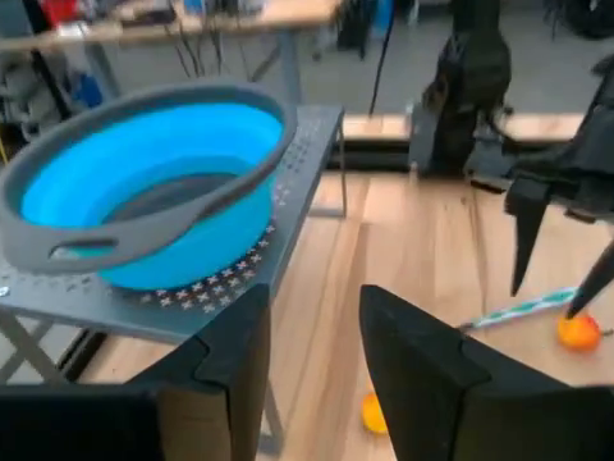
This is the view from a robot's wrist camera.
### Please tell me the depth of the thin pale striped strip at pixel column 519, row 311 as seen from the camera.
Somewhere near 41.6 cm.

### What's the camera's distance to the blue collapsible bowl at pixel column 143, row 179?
34.8 cm or so.

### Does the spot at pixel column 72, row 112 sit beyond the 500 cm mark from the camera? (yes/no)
no

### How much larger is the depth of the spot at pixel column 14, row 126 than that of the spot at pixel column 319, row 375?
221.6 cm more distance.

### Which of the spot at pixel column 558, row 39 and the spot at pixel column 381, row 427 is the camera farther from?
The spot at pixel column 558, row 39, by depth.

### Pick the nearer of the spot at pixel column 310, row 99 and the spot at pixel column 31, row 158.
The spot at pixel column 31, row 158.

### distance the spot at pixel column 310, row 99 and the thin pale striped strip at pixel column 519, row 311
Somewhere around 265.0 cm.

